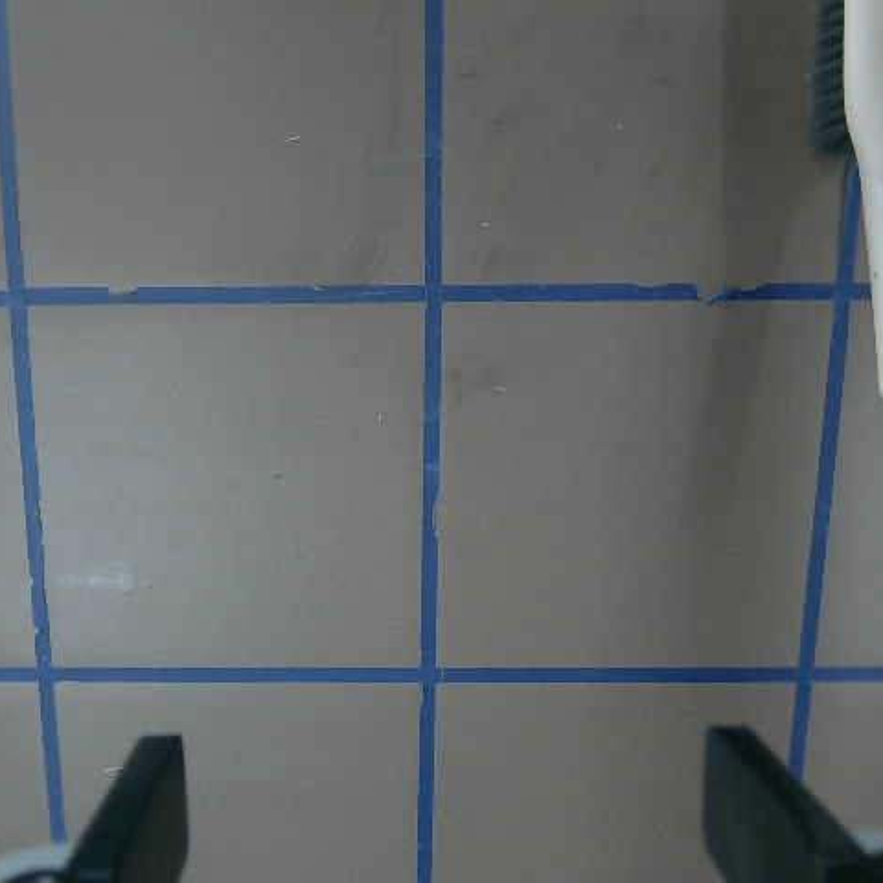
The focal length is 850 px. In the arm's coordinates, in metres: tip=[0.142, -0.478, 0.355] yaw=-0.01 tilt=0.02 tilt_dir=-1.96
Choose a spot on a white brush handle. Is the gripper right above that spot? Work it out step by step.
White brush handle: pixel (882, 28)
Spot straight below the gripper: (406, 468)
Error right in the image ≈ 0.237 m
Error up in the image ≈ 0.222 m
Image right, in the arm's axes = (cos(yaw), sin(yaw)) = (cos(-0.01), sin(-0.01)) = (1.000, -0.010)
Image up, in the arm's axes = (-sin(yaw), cos(yaw)) = (0.010, 1.000)
Move = error right × image right + error up × image up = 0.237 × (1.000, -0.010) + 0.222 × (0.010, 1.000) = (0.239, 0.220) m
New position = tip + move = (0.142, -0.478) + (0.239, 0.220) = (0.381, -0.258) m
Distance to move = √(0.239² + 0.220²) = 0.325 m
Lined up (within 0.02 m)? 0.325 ≥ 0.02, so no
